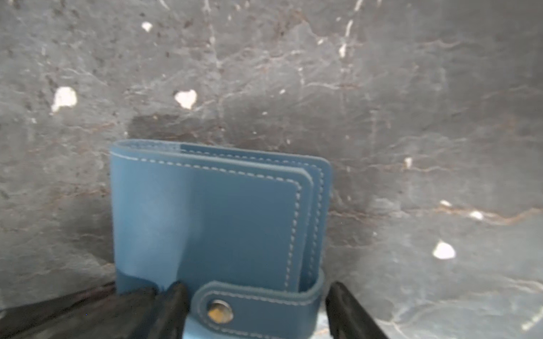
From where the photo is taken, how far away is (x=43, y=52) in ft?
0.285

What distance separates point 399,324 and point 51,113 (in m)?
0.167

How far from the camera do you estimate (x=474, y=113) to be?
3.29 inches

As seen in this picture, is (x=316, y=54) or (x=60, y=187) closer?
(x=316, y=54)

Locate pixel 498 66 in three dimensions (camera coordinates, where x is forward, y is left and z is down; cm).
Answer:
(7.9, -7.2, -3.1)

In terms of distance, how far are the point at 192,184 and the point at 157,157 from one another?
14 millimetres

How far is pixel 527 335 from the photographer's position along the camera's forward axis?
0.346 ft

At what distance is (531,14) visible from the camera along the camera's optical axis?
7.5 centimetres

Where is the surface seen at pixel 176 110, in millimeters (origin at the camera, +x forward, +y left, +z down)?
(89, 36, -21)

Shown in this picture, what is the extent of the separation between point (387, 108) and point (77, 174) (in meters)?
0.126

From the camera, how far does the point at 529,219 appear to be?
3.64 inches

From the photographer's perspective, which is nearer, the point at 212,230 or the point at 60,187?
the point at 212,230

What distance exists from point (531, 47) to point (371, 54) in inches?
1.85

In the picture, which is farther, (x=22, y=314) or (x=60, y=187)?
(x=60, y=187)

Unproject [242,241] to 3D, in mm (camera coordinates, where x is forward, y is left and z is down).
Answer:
(81, 10, 22)

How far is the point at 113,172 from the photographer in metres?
0.083

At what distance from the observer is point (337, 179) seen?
0.305 feet

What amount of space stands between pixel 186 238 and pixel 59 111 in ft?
0.237

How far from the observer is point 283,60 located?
82 millimetres

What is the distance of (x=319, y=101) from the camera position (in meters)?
0.086

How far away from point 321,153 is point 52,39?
4.33 inches
